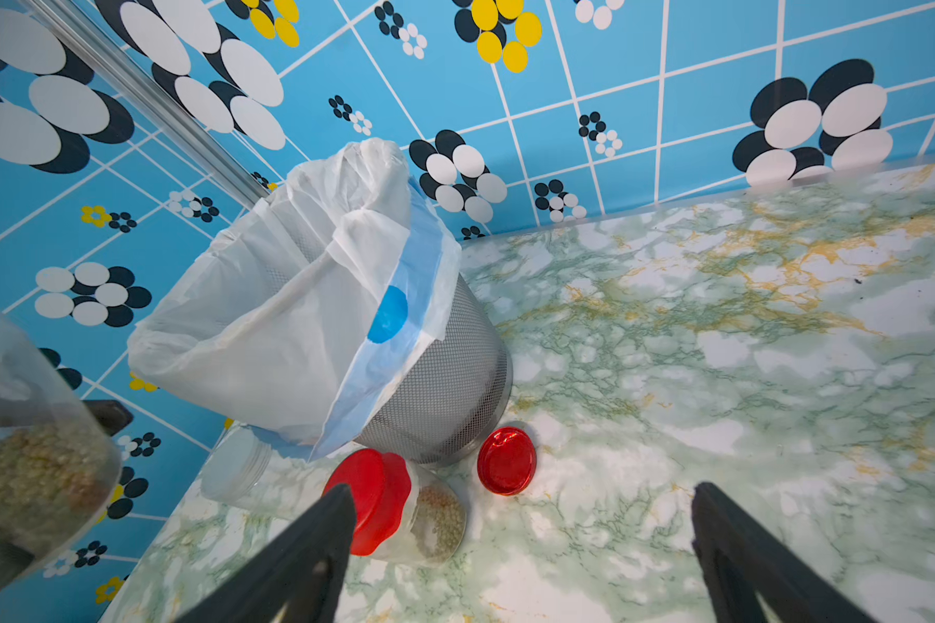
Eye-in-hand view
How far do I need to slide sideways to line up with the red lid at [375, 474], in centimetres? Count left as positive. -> 11.3
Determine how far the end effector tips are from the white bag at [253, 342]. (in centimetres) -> 19.5
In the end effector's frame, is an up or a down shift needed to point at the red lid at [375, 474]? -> down
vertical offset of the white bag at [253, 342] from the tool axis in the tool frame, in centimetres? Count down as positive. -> 2.4
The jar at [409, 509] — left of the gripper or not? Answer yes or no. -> Yes.
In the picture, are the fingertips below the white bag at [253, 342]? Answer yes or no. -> Yes.
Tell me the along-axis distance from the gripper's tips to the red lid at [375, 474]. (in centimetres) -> 12.9
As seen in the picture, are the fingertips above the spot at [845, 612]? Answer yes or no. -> Yes.
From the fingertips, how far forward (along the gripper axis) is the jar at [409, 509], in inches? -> 4.8
